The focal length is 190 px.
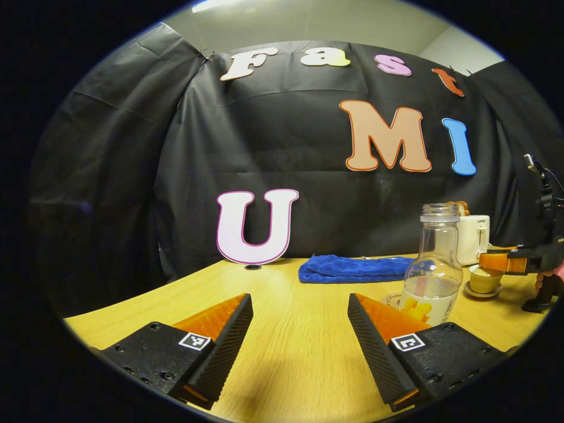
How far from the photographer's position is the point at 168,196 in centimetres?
66.5

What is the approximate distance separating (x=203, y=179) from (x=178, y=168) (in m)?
0.14

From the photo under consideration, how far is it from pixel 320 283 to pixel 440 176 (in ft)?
1.99

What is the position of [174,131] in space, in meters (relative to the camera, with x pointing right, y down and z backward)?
(-0.494, -0.404, -0.673)

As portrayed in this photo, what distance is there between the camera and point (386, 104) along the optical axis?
53.6 centimetres

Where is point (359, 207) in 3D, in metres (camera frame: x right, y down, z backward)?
(0.257, -0.015, -0.585)

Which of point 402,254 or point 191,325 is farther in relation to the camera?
point 402,254

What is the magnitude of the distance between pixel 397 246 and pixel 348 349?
1.728ft

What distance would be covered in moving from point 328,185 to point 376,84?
56.8 cm

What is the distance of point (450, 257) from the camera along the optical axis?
4.23 inches

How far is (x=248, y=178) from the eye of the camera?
658 mm

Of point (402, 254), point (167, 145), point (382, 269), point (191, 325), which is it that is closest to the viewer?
point (191, 325)

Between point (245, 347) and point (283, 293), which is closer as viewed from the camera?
point (245, 347)

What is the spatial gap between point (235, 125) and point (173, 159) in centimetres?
30.5

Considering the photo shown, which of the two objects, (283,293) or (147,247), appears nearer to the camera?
(283,293)

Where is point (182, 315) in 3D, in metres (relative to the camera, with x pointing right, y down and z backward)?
(-0.167, 0.187, -0.229)

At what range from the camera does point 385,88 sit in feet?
1.76

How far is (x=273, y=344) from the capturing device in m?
0.17

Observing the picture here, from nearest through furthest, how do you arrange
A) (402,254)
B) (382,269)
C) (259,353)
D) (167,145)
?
1. (259,353)
2. (382,269)
3. (402,254)
4. (167,145)

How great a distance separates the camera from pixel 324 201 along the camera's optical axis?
610 millimetres

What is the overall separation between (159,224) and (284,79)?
2.845 ft

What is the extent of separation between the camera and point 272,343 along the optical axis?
17.7cm

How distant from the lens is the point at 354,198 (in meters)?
0.59
